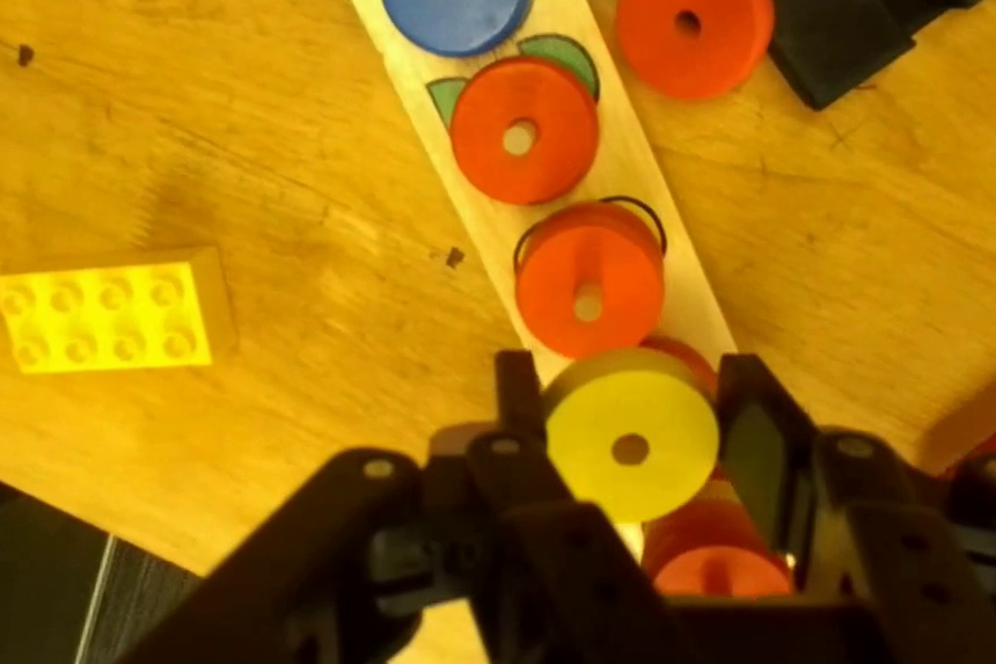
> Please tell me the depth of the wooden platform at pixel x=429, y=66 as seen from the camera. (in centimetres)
It's roughly 22.1 centimetres from the lens.
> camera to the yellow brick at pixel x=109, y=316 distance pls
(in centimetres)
Roughly 24.8 centimetres from the viewpoint.
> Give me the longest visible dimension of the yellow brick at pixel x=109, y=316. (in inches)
About 2.6 inches.
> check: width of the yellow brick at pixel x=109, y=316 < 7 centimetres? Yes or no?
yes
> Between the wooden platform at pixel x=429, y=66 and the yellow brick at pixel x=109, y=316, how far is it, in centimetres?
Around 11.9 centimetres.
